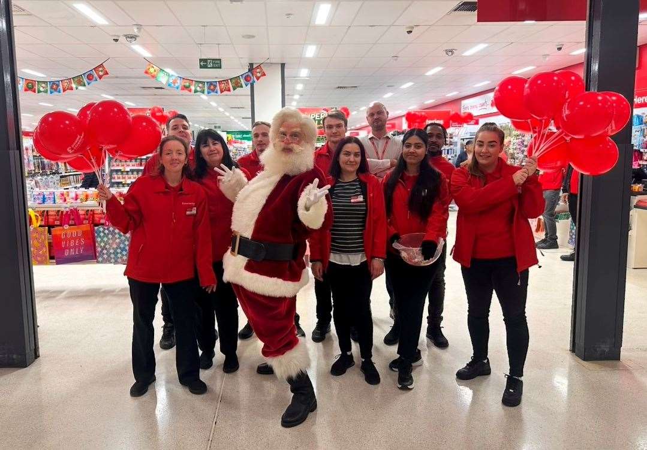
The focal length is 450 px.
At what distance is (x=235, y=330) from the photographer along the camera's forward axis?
2.78 meters

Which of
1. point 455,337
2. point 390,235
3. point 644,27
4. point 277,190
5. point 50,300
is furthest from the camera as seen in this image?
point 644,27

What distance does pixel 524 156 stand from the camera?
258 centimetres

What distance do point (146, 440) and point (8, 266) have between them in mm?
1529

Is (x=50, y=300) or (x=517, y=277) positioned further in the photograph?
(x=50, y=300)

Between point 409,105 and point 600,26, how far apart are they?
54.0ft

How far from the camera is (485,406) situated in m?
2.38

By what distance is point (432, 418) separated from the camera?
2279 mm

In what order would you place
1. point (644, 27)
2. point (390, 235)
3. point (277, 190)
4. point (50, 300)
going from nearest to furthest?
1. point (277, 190)
2. point (390, 235)
3. point (50, 300)
4. point (644, 27)

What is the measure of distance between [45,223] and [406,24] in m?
5.89

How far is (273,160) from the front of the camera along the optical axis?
2170 mm

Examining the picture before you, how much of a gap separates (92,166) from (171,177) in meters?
0.74

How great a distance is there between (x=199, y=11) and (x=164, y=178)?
4.96 meters

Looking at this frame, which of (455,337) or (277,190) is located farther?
(455,337)

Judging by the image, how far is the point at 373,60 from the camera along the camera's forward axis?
32.5ft

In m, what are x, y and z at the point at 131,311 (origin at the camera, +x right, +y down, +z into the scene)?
(-1.67, 0.75, 3.90)

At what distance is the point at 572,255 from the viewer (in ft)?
18.8

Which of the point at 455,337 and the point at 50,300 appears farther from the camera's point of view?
the point at 50,300

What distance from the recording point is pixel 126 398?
8.14 feet

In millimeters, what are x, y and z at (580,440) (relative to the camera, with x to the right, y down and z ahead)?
(1196, 1006, 2096)

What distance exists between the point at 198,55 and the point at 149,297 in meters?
7.83

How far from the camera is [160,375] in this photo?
9.00 feet

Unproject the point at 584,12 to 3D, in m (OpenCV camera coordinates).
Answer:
(1.90, -1.54, 3.27)
